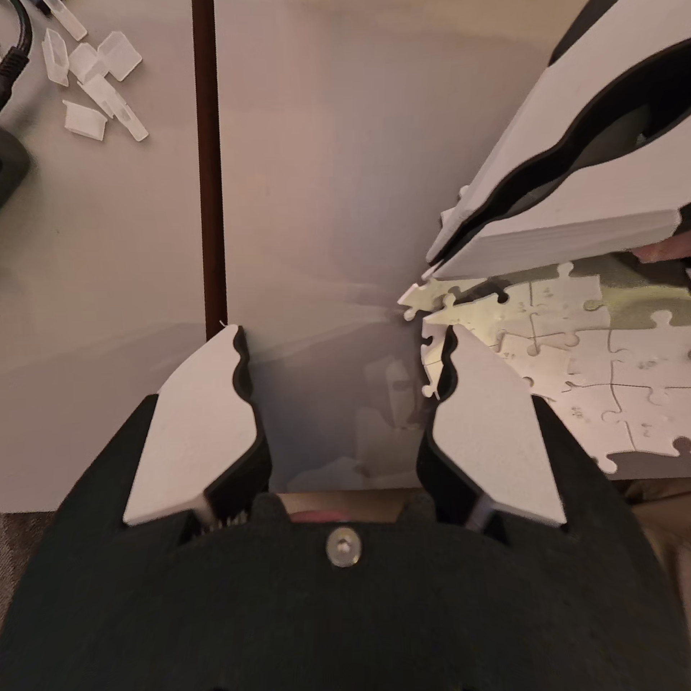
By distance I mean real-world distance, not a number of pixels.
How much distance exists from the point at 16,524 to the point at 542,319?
1.33 metres

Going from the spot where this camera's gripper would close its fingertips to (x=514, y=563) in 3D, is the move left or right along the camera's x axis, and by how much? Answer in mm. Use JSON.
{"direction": "right", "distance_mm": 27}

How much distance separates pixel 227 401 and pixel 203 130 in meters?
0.14

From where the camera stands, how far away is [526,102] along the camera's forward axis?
3.53 inches

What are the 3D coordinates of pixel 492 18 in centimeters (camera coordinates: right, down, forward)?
(6.9, -15.4, 13.7)

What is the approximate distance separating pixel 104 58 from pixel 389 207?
0.480 feet

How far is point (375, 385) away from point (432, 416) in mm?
70

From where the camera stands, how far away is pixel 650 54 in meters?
0.07

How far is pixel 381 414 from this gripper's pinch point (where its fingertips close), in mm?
50

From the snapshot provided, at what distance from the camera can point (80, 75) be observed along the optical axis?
0.13 meters

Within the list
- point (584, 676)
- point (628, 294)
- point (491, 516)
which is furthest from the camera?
point (628, 294)

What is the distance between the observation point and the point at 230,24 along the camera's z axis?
13.2 centimetres

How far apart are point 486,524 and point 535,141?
0.344ft

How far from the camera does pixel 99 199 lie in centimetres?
14.4

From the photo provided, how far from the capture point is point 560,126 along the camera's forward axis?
0.272ft

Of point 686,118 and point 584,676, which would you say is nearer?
point 584,676

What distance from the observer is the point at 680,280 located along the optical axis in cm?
14.1

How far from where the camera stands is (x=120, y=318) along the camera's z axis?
0.15 m

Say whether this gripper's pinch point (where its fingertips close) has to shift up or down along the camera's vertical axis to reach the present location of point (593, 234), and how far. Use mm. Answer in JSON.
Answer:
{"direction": "up", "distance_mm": 20}

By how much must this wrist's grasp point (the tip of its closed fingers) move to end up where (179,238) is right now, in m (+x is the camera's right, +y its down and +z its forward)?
(-0.085, -0.044, 0.005)

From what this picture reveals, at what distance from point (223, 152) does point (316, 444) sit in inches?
5.83

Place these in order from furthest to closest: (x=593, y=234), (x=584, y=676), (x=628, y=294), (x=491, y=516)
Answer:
1. (x=628, y=294)
2. (x=593, y=234)
3. (x=491, y=516)
4. (x=584, y=676)

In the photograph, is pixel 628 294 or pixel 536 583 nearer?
pixel 536 583

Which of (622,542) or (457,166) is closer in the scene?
(622,542)

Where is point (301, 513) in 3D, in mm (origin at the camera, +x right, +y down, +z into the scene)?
(-25, 93, 161)

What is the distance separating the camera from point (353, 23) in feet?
0.44

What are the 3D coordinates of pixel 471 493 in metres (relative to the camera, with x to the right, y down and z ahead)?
(0.027, 0.031, 0.062)
